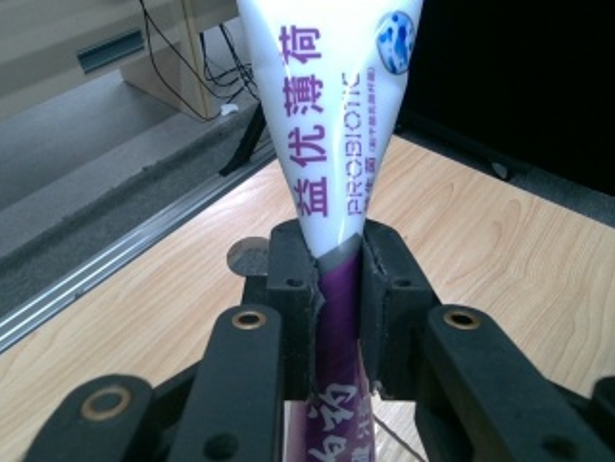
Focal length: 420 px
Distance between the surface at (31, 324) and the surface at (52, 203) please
Approx. 0.46 metres
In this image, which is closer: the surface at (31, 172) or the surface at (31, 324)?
The surface at (31, 324)
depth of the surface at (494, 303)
Approx. 0.36 metres
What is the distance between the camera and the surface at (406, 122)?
Approx. 1.37 metres
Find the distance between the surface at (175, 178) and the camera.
Approx. 1.40 metres
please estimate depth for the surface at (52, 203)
Approx. 1.31 metres
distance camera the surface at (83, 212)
Approx. 1.28 metres
